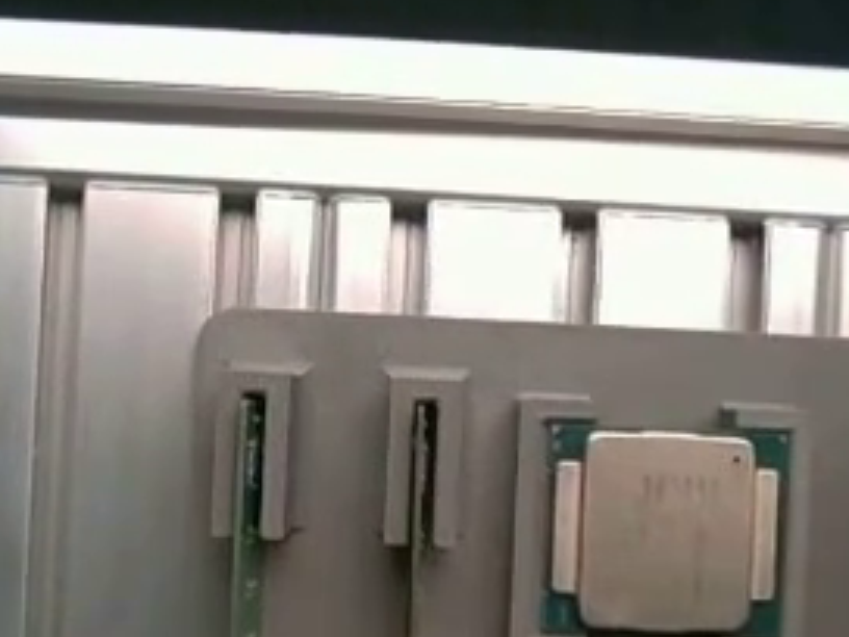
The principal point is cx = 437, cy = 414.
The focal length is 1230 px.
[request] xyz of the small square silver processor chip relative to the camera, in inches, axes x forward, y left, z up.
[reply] (10.5, -2.0, -0.9)
